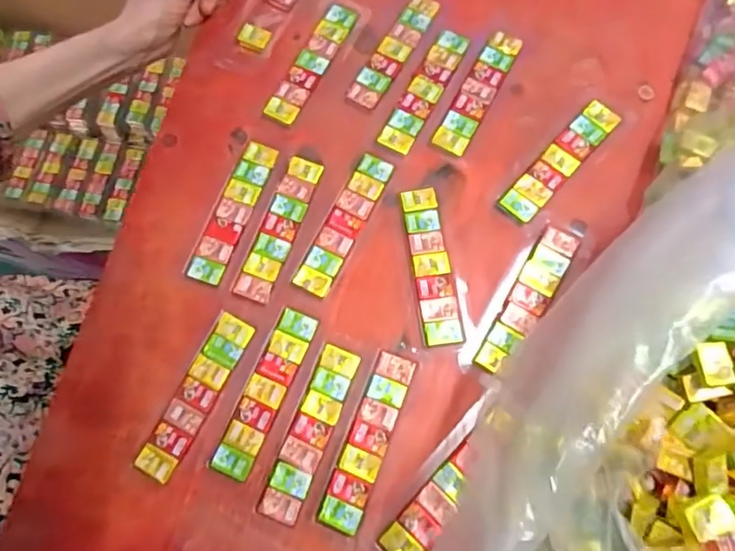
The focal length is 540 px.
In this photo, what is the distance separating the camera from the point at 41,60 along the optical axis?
394 mm

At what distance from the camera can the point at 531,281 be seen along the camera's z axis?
0.396 meters

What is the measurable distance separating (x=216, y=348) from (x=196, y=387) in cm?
3.0

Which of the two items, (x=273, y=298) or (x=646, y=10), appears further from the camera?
(x=646, y=10)

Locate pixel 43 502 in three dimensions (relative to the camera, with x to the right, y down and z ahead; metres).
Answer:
(-0.222, 0.156, 0.358)

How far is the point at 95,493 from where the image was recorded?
1.172 feet

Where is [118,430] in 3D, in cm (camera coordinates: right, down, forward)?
(-17.6, 11.0, 37.1)

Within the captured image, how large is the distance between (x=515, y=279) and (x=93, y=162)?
669mm

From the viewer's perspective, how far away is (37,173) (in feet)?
2.559

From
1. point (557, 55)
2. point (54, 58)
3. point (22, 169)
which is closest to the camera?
point (54, 58)

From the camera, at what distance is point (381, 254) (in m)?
0.403

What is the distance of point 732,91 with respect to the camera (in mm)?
421

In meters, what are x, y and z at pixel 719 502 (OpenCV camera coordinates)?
(0.186, 0.121, 0.298)

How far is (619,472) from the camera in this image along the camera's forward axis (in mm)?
318

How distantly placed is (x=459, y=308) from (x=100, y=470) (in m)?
0.274

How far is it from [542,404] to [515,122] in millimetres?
225

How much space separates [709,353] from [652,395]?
0.132 feet

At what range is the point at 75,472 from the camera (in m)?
0.363

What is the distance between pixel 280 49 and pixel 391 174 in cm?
14.9

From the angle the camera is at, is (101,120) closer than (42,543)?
No

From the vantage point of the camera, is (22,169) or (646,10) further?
(22,169)

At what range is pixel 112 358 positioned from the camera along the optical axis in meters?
0.385

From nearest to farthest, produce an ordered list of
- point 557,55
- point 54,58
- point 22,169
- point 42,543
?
point 42,543 < point 54,58 < point 557,55 < point 22,169
